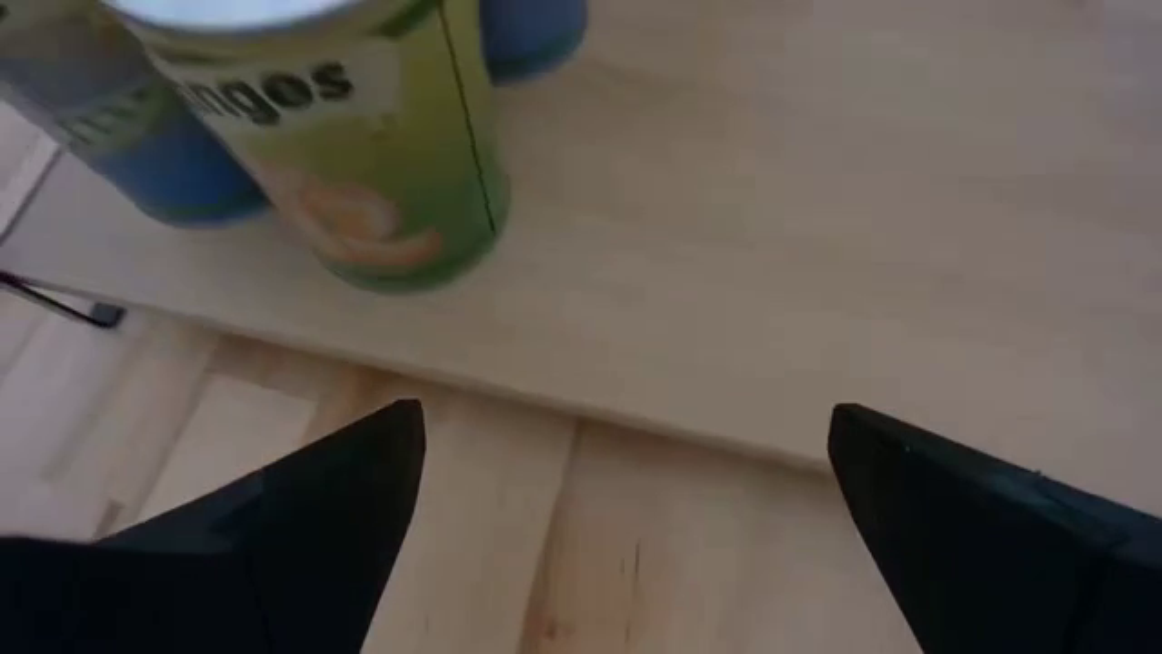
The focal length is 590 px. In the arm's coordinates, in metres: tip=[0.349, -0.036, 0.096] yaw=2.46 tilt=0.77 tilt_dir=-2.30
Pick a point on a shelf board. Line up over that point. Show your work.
Shelf board: at (836, 200)
Going straight down, the gripper lands at: (603, 511)
Error right in the picture: about 0.082 m
Error up in the picture: about 0.100 m
Picture right, in the arm's axes = (cos(yaw), sin(yaw)) = (cos(2.46), sin(2.46)) = (-0.777, 0.630)
Picture up, in the arm's axes = (-sin(yaw), cos(yaw)) = (-0.630, -0.777)
Move = error right * picture right + error up * picture up = 0.082 * (-0.777, 0.630) + 0.100 * (-0.630, -0.777) = (-0.127, -0.026) m
Goal = tip + move = (0.349, -0.036) + (-0.127, -0.026) = (0.222, -0.062) m
Length of the move = sqrt((-0.127)^2 + (-0.026)^2) = 0.130 m
Lined up to begin with (within 0.02 m)? 0.130 >= 0.02, so no
